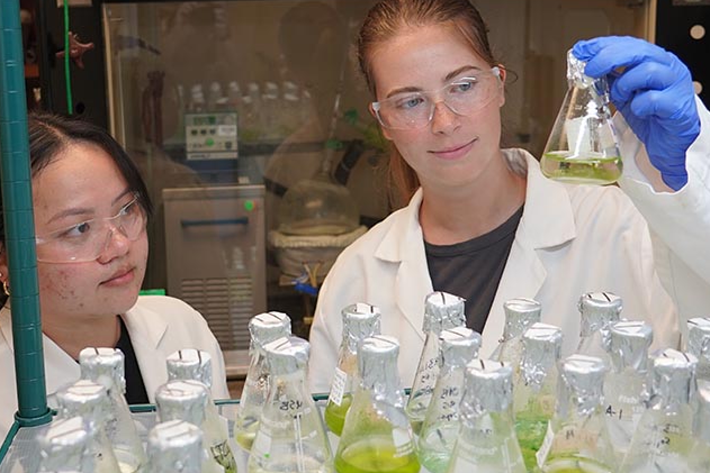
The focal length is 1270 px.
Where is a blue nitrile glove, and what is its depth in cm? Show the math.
Pixel: (648, 98)
Edges: (609, 36), (686, 184)
Apparent span = √((686 - 609)² + (184 - 36)²) = 167 px
Actual span ≈ 14.8 cm
Distance = focal length · actual span / apparent span = 1270 · 14.8 / 167 = 112.6 cm
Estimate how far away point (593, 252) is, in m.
1.582
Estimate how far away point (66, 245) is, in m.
1.420
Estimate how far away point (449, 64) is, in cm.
155.1
